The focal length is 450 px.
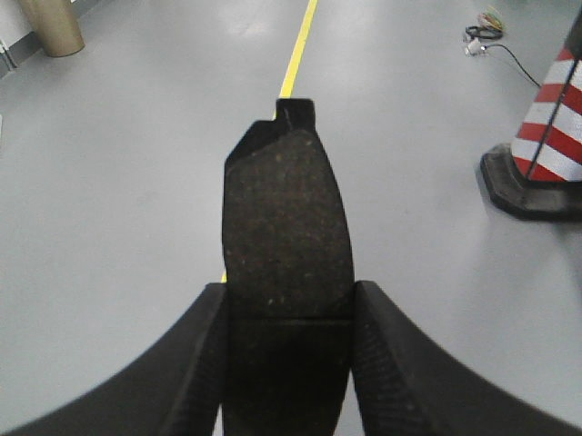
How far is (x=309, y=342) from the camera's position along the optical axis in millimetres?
129

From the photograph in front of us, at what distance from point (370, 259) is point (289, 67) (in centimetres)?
133.8

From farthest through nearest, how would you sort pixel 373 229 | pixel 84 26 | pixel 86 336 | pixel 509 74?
pixel 84 26
pixel 509 74
pixel 373 229
pixel 86 336

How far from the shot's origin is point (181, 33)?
2798 millimetres

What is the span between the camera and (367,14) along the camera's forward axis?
2.795 m

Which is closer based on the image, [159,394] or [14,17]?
[159,394]

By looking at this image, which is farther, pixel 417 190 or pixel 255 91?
pixel 255 91

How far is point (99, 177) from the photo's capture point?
1.770m

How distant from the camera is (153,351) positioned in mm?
94

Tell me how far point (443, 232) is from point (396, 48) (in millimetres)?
1354

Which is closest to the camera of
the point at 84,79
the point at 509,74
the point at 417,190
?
the point at 417,190

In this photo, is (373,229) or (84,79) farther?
(84,79)

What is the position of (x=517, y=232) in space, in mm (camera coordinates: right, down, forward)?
(715, 92, 1421)

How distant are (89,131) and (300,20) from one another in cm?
149.2

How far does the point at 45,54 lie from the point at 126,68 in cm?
65.4

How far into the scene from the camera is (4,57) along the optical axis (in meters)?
2.496

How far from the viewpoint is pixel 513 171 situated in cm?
152.2

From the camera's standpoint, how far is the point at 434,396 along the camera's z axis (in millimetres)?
77

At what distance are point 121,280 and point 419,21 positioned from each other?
88.06 inches

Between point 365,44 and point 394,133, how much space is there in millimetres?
861

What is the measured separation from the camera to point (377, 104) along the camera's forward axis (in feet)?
6.647

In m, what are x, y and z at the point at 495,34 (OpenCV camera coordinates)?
(1.096, -0.907, 2.424)

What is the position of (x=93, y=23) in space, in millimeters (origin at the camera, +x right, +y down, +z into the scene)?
(-1343, -1225, 3055)
